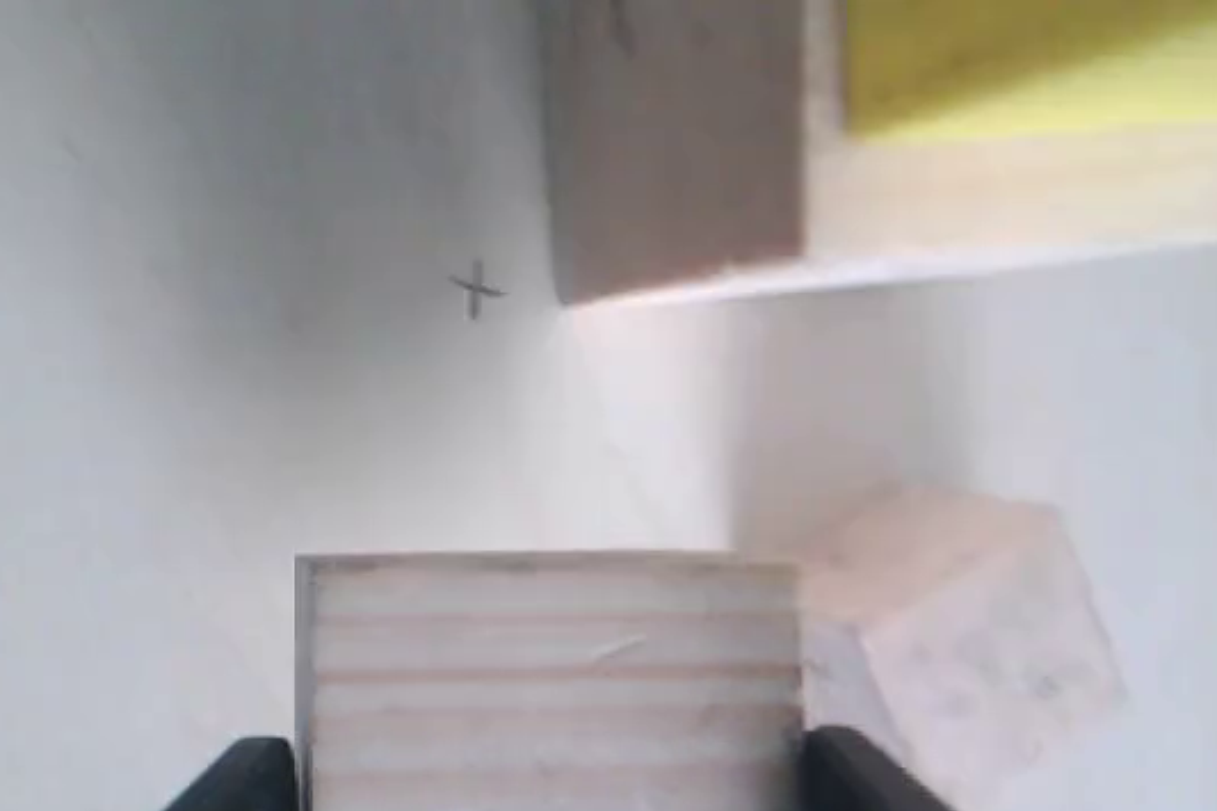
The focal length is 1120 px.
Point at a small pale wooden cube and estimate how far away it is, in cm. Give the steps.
Position in the image: (955, 640)
Endpoints: (893, 494), (994, 788)
Apparent size = sqrt((994 - 893)**2 + (788 - 494)**2) = 311 px
Physical size ~ 5.3 cm
Depth = focal length * physical size / apparent size = 1120 * 5.3 / 311 = 19.1 cm
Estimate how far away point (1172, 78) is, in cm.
9.5
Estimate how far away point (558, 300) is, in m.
0.194
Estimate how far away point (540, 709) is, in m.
0.108
